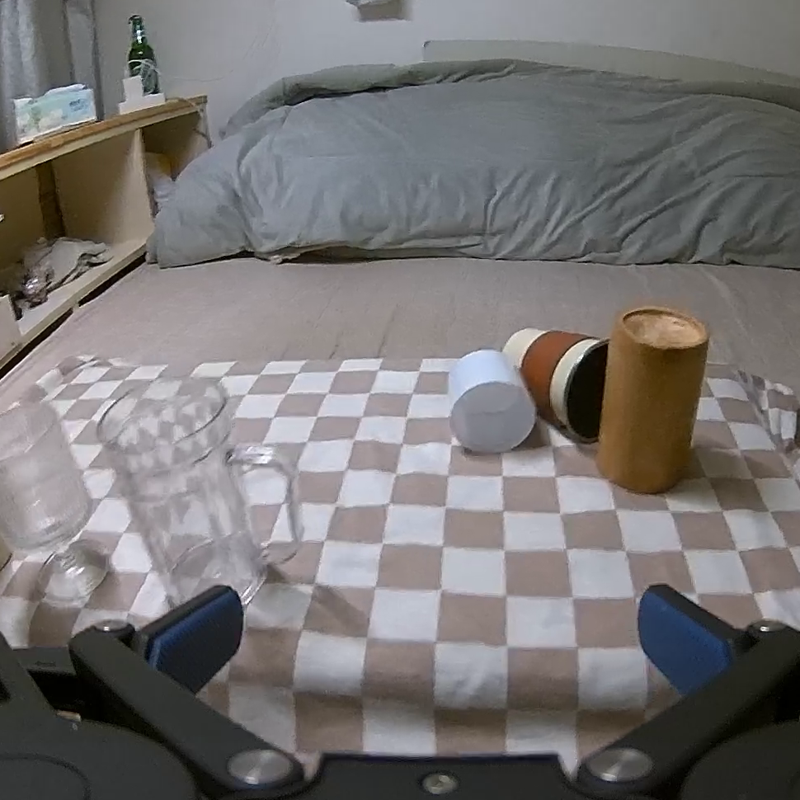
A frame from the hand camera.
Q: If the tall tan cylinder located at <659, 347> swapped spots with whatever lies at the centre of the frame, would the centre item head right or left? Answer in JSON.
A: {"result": "right"}
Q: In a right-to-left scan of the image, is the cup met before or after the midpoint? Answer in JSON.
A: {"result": "before"}
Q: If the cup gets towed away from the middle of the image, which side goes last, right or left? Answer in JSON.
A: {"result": "left"}
